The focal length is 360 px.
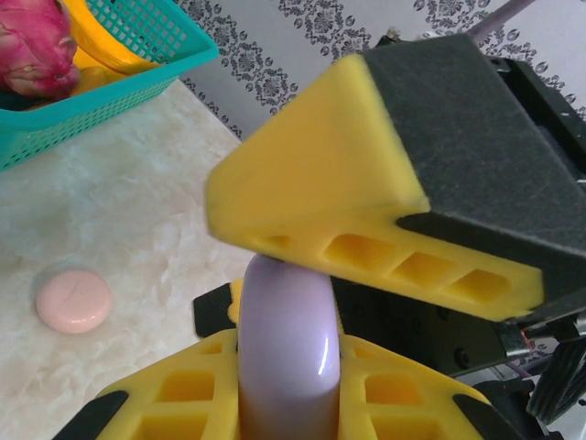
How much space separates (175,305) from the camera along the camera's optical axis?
0.332 metres

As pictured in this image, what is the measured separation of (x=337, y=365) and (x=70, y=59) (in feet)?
1.194

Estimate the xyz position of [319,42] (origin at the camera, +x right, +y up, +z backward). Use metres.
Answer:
(0.051, 0.284, -0.565)

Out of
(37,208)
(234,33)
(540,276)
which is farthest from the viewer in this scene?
(234,33)

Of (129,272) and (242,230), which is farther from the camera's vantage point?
(129,272)

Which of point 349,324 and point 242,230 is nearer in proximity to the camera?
point 242,230

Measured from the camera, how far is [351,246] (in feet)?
0.224

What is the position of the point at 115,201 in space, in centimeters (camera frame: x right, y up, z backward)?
(-17.0, 2.2, -35.7)

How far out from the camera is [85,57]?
39.2cm

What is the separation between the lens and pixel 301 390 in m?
0.063

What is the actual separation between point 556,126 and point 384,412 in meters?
0.074

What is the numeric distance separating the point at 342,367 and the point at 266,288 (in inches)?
0.99

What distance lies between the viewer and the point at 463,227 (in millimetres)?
51

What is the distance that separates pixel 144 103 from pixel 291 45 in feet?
0.838

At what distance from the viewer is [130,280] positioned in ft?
1.044

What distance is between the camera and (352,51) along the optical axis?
1.823 ft

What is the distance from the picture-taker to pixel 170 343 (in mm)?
308
